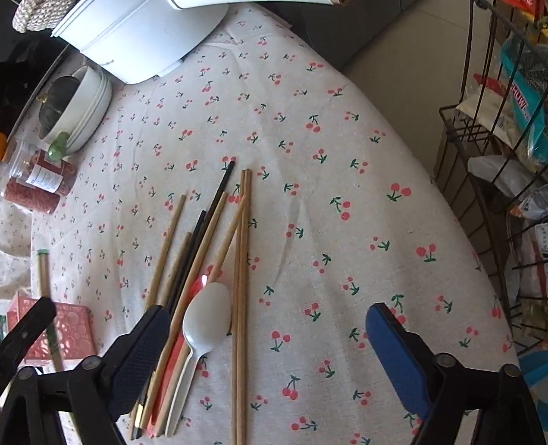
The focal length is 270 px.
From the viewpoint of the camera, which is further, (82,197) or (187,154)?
(82,197)

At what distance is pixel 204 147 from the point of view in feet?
0.80

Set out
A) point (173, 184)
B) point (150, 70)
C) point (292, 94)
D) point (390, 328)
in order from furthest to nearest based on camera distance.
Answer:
point (150, 70), point (173, 184), point (292, 94), point (390, 328)

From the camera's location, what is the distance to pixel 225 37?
0.958 ft

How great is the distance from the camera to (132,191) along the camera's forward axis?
0.27 m

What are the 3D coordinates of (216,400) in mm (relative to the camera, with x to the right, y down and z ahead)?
(-44, 137, 169)

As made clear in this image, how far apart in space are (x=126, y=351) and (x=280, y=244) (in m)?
0.13

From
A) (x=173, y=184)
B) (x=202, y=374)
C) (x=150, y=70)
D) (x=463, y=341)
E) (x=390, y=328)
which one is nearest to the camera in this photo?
(x=390, y=328)

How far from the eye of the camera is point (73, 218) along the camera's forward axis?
31.1 cm

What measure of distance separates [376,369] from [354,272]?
0.07 meters

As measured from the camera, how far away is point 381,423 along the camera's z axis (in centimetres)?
12.1

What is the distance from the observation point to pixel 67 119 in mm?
288

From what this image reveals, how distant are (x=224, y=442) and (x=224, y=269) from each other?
5.71 inches

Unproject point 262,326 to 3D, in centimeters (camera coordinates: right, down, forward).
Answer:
(-0.8, 7.2, 17.5)

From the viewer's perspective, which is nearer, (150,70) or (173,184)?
(173,184)

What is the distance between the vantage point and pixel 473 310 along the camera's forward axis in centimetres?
12.4

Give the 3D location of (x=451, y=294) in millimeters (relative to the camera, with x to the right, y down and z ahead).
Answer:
(110, 43, 133)

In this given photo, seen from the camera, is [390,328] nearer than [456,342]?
Yes

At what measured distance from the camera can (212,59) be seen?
0.29 metres

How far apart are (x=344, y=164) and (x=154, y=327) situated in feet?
0.52

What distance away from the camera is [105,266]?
0.841 feet

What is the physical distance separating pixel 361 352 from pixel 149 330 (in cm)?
12.3

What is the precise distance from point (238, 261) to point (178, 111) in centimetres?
19.9
